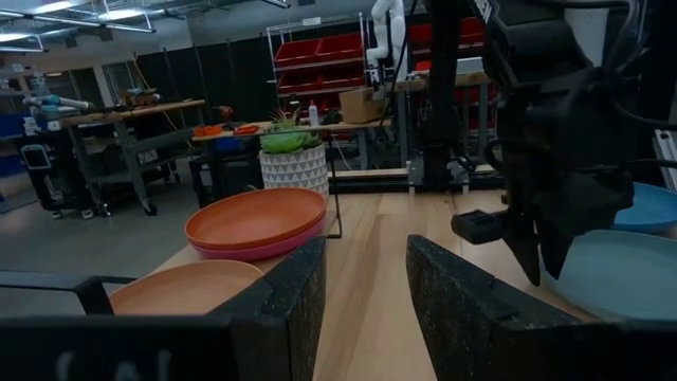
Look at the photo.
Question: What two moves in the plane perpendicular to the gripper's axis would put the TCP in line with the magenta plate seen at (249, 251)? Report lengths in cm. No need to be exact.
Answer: It's 13 cm left and 16 cm down in the gripper's frame.

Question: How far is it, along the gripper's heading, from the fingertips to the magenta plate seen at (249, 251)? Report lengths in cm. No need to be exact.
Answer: I'd say 28 cm.

